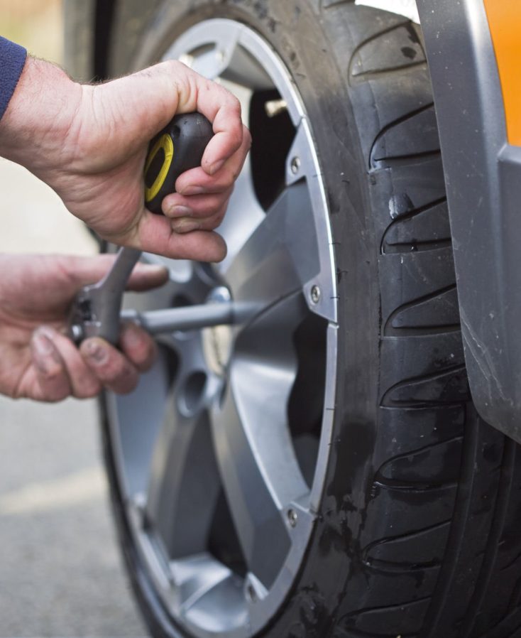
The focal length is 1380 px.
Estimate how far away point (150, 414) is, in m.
1.33
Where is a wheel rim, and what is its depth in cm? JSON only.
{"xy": [239, 377], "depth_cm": 106.7}
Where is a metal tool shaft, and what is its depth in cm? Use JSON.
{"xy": [182, 317], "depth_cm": 107.7}
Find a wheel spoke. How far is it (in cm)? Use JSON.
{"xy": [260, 440], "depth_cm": 102.2}
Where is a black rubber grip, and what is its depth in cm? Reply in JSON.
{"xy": [174, 155], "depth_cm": 87.7}
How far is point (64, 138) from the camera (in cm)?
88.3
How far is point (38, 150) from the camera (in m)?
0.89
